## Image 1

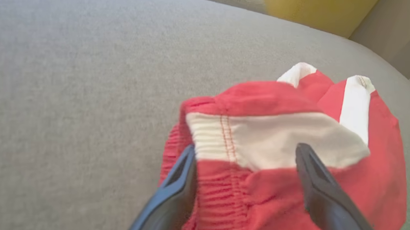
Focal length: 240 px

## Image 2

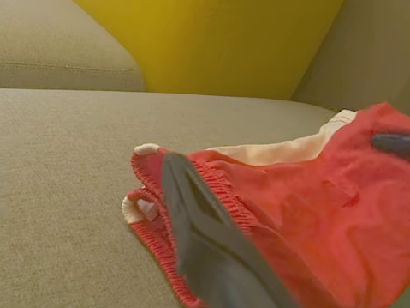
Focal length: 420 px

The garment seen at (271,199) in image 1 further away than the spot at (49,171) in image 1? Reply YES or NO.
NO.
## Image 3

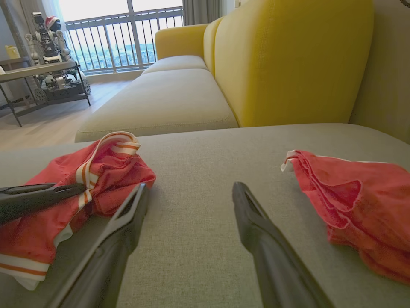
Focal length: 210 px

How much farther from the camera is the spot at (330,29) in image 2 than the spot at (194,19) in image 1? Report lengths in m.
0.564 m.
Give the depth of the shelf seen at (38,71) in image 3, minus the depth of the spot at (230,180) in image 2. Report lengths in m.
1.450 m.
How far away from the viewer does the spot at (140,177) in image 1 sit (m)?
0.153 m.
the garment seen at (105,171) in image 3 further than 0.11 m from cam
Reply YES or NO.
YES.
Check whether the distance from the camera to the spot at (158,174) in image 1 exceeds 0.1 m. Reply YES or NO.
YES.
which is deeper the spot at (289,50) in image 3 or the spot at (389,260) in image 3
The spot at (289,50) in image 3.
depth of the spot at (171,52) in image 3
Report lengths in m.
2.788 m.
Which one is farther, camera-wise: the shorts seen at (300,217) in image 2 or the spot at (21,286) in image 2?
The shorts seen at (300,217) in image 2.
